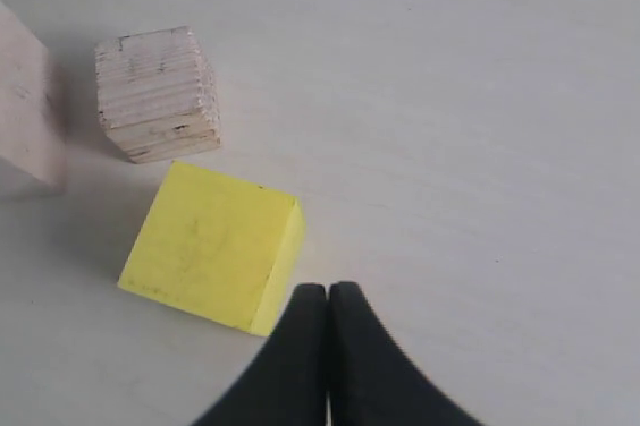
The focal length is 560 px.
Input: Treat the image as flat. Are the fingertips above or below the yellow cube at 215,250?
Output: below
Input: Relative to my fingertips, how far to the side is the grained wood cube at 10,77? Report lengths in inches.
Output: 5.5 inches to the left
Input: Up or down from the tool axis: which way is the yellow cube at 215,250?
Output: down
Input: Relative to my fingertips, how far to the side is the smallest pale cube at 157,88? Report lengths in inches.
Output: 3.1 inches to the left
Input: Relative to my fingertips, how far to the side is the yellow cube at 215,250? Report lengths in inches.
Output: 1.8 inches to the left
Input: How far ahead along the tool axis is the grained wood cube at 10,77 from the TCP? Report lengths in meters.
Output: about 0.156 meters
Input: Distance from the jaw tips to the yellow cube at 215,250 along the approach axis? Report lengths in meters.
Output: about 0.108 meters
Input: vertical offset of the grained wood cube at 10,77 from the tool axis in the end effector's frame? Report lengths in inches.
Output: 0.9 inches up
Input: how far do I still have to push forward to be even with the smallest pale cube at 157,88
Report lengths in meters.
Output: about 0.170 meters
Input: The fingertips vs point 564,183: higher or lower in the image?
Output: lower
